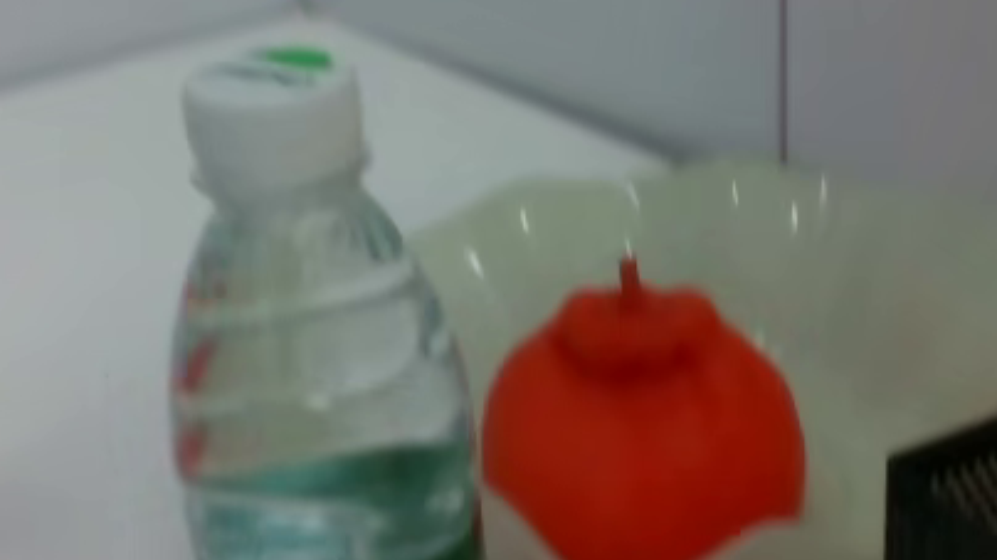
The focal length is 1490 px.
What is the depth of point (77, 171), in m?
0.713
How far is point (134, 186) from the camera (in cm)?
69.0
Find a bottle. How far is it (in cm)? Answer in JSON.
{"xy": [339, 504], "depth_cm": 27.8}
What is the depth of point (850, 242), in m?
0.481
